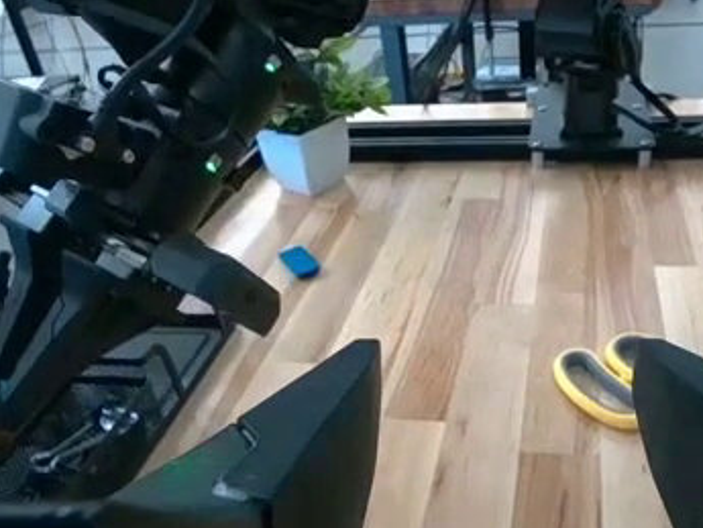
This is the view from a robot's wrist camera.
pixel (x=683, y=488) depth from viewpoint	8.3 centimeters
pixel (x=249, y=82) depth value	31.2 centimeters
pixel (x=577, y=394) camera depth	37.3 centimeters
